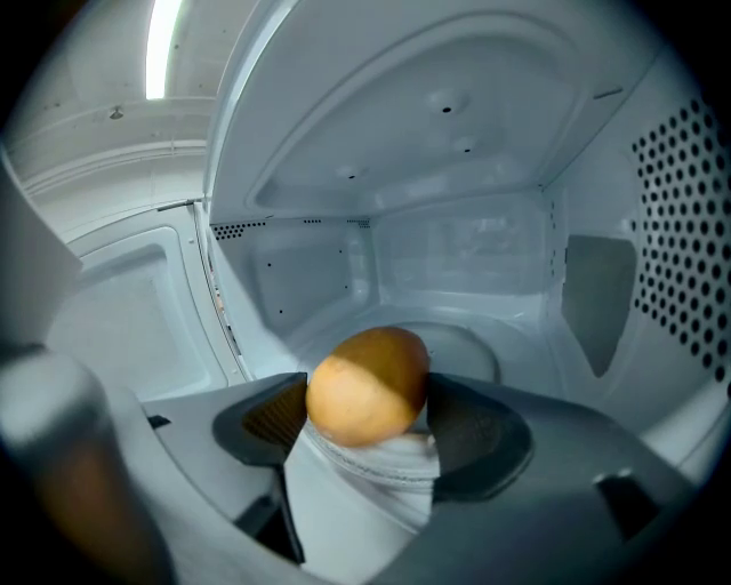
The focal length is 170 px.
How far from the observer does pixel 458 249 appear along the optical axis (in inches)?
9.64

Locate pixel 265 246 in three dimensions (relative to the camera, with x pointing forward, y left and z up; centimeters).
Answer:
(18.7, 12.0, 5.3)

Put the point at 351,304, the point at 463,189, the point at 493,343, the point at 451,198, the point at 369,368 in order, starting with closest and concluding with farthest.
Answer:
the point at 369,368 < the point at 493,343 < the point at 463,189 < the point at 451,198 < the point at 351,304

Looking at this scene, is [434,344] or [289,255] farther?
[289,255]

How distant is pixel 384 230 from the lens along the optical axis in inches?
12.26

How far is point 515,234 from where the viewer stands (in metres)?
0.185

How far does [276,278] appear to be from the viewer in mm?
205

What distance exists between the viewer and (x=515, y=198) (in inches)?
6.67

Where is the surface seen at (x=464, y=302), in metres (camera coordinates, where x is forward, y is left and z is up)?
(0.258, -0.160, -0.019)

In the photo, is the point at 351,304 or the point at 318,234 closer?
the point at 318,234

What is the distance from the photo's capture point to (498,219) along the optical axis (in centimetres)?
19.5

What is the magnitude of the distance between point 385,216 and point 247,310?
0.862ft

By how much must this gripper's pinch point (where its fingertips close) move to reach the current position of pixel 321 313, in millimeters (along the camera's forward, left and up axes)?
(160, 63, 16)

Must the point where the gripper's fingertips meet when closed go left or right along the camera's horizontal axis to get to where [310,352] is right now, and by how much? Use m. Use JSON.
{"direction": "left", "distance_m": 0.066}

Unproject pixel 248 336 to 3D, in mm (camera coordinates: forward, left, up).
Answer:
(175, 136, -54)

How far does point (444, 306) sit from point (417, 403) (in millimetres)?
228

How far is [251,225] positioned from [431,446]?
0.840 feet

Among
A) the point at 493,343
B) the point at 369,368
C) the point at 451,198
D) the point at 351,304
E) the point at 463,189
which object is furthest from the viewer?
the point at 351,304

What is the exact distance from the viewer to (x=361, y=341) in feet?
0.315

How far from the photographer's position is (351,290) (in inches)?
12.65

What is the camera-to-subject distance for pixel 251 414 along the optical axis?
0.146ft

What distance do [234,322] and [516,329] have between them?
0.345 m

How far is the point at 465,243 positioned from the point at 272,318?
28.9cm

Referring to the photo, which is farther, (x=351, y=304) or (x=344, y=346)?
(x=351, y=304)

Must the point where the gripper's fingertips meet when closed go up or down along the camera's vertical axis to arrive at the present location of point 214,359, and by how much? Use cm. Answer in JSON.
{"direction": "down", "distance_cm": 2.5}

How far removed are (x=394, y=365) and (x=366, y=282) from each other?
0.854 feet

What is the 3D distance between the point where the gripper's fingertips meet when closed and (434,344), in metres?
0.125
